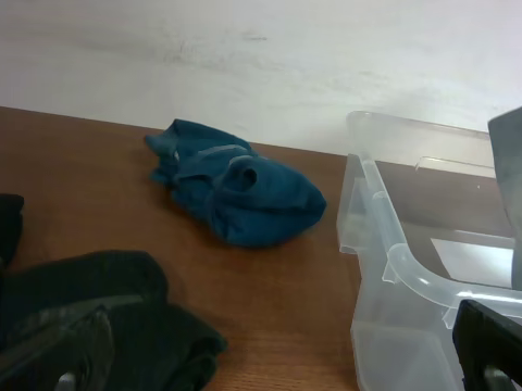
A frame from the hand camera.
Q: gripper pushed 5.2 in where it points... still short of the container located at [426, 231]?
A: Yep
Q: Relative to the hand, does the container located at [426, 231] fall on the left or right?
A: Right
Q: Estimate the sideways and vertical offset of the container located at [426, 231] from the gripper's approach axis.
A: Right: 17.9 cm / down: 16.7 cm
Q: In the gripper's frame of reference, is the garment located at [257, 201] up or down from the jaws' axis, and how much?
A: Down: 9.1 cm
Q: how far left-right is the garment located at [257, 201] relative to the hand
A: Left: 3.0 cm
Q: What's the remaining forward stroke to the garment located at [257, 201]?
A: Approx. 25.1 cm
